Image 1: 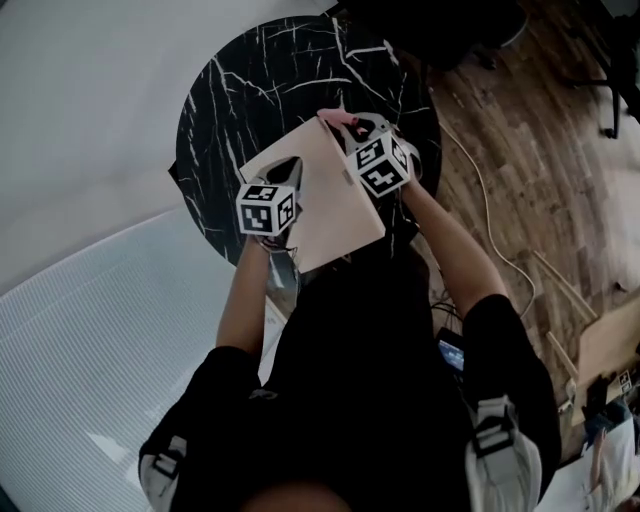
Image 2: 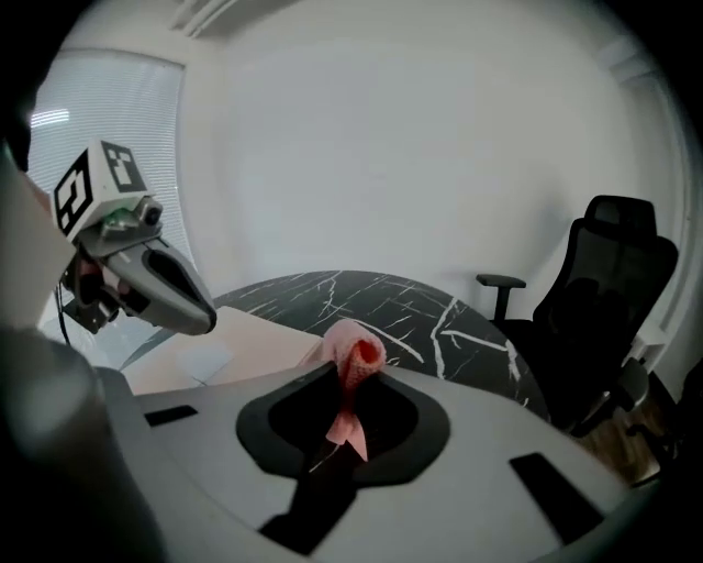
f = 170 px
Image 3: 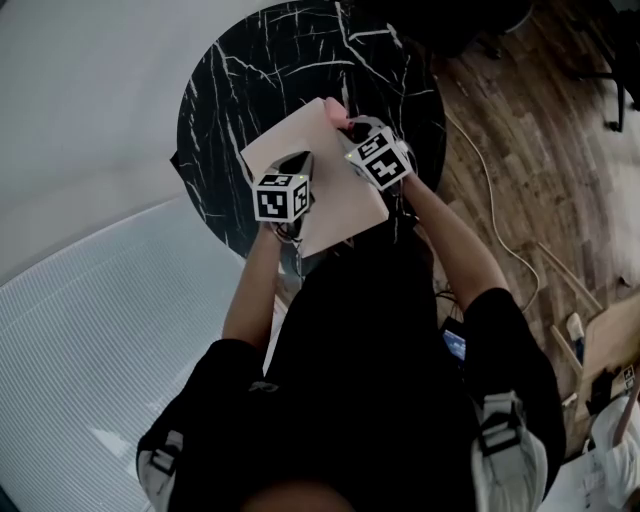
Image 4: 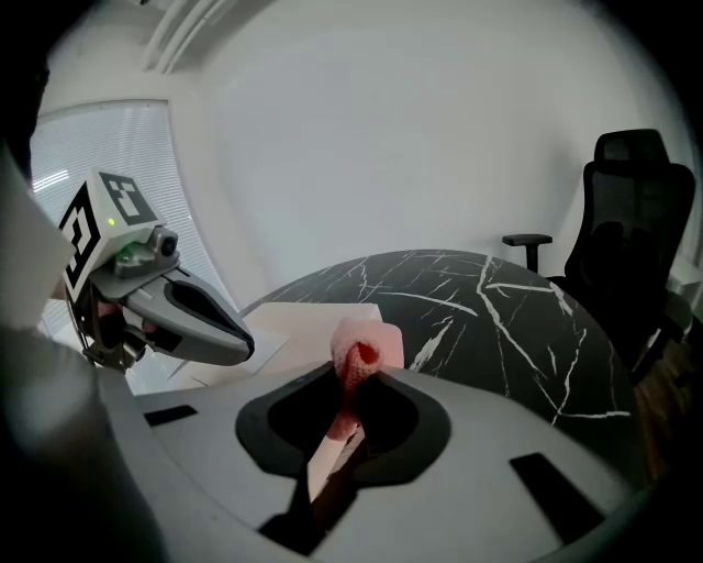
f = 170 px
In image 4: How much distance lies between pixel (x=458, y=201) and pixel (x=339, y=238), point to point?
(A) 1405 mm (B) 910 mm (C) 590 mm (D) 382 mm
C
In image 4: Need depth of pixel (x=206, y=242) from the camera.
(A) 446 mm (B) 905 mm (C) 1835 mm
B
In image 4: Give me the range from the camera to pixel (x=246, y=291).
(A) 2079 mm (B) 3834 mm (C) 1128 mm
C
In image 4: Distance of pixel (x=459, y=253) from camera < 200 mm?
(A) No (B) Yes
A
